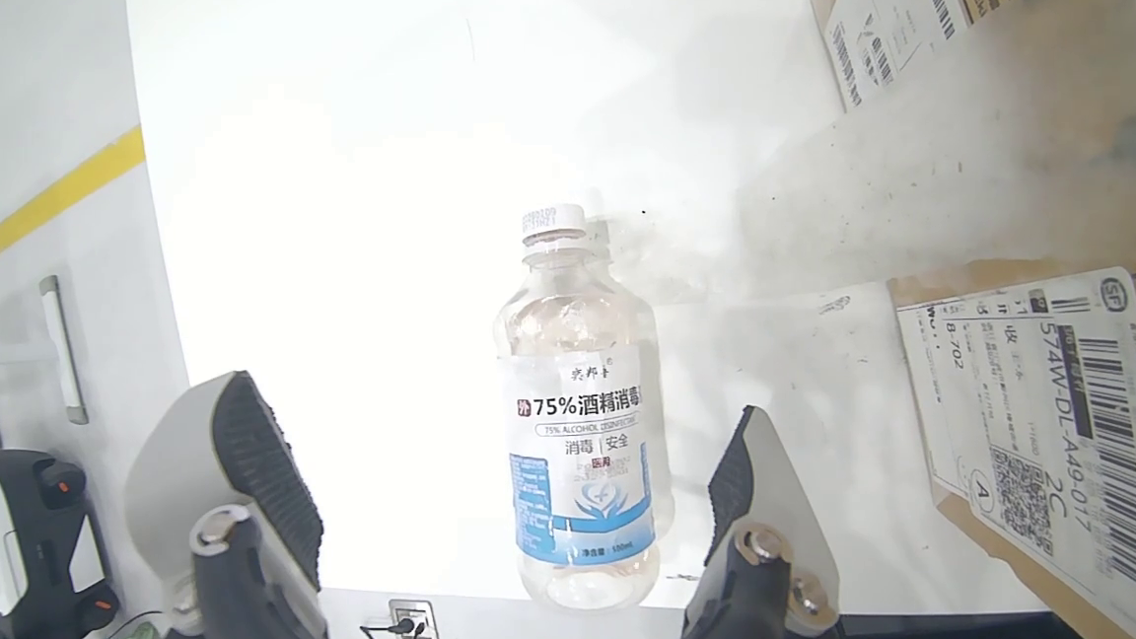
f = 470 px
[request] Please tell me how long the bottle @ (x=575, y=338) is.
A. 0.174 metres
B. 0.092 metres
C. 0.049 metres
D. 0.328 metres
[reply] A
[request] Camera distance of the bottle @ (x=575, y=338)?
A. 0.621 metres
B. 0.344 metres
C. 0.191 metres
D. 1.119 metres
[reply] C
